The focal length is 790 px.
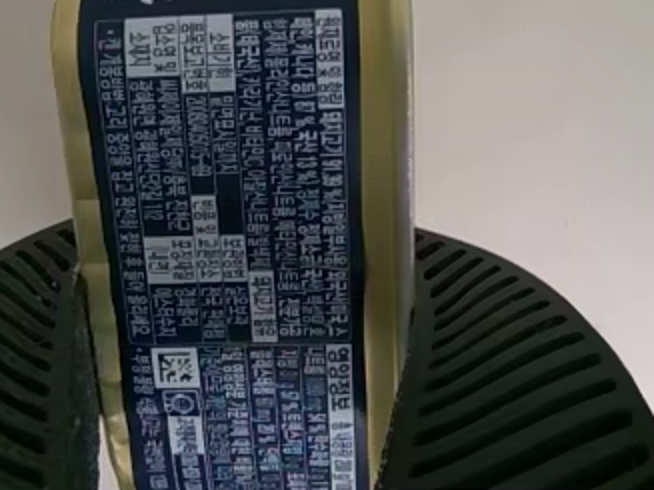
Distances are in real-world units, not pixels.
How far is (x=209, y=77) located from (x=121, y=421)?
0.051 metres

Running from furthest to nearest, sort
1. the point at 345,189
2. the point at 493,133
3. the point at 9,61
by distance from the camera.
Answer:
the point at 493,133
the point at 9,61
the point at 345,189

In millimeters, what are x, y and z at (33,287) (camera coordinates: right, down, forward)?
(-40, 6, 106)

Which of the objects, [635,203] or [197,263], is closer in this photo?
[197,263]

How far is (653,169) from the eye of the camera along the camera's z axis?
0.826 feet

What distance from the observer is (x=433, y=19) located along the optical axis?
220mm

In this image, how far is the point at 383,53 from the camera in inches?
3.80

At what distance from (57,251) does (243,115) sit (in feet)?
0.123

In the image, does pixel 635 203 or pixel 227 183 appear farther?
pixel 635 203

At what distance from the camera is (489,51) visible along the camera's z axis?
0.227 meters

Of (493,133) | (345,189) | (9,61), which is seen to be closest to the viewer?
(345,189)

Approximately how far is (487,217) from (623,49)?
66 millimetres

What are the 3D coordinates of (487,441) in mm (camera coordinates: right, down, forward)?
(17, 20, 82)

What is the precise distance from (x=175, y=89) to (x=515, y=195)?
15.8 cm

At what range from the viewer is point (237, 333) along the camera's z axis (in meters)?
0.108

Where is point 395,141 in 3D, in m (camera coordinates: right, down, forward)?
(0.009, -0.013, 0.100)

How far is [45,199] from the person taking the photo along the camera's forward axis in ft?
0.663

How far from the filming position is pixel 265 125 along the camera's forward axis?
99 millimetres

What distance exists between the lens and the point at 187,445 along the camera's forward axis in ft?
0.371

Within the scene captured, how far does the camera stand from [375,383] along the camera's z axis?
109 millimetres

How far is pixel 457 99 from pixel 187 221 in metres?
0.141

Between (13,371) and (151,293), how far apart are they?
0.022 metres

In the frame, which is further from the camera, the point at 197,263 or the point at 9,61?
the point at 9,61
